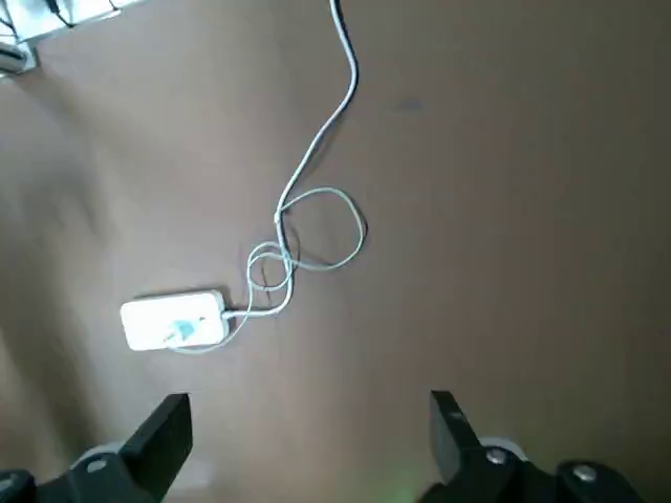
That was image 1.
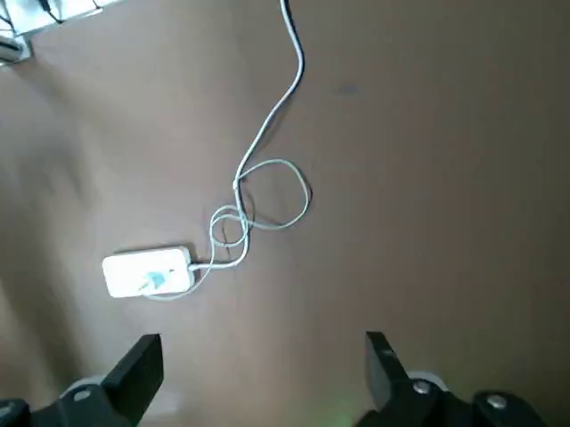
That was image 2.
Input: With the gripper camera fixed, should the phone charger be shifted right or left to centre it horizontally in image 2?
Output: Right.
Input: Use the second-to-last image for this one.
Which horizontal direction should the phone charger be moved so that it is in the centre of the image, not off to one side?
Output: Right.
